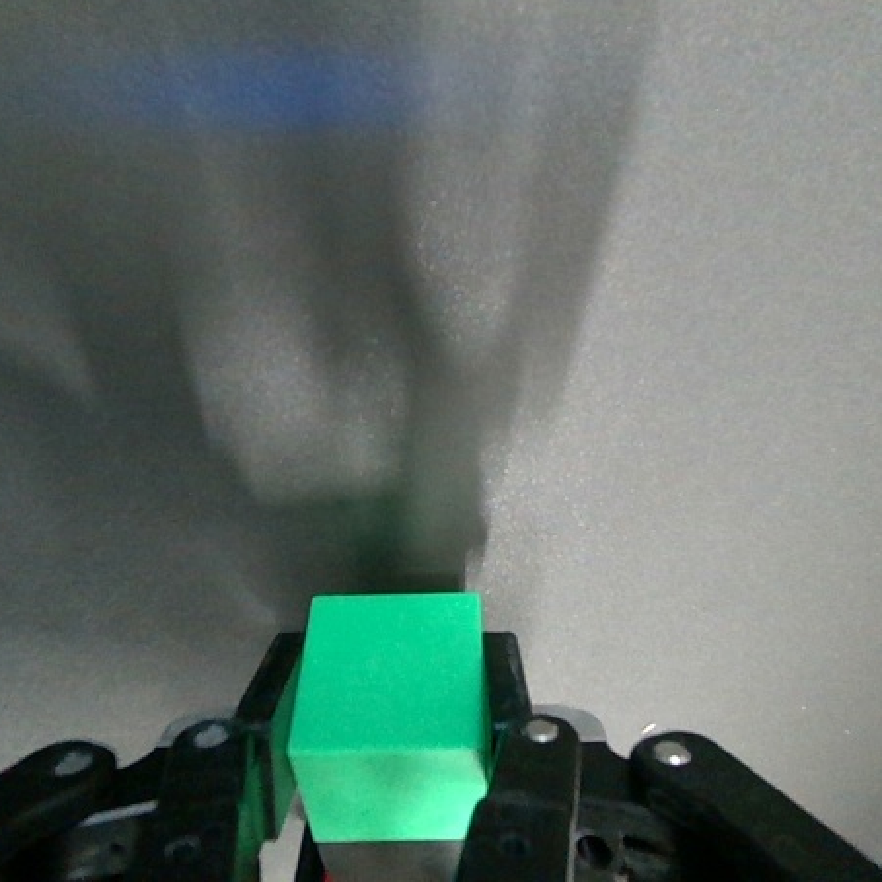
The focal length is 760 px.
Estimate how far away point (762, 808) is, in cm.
9.7
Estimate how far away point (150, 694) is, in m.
0.183
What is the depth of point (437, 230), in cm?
12.0
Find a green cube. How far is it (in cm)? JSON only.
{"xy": [388, 750], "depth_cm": 12.3}
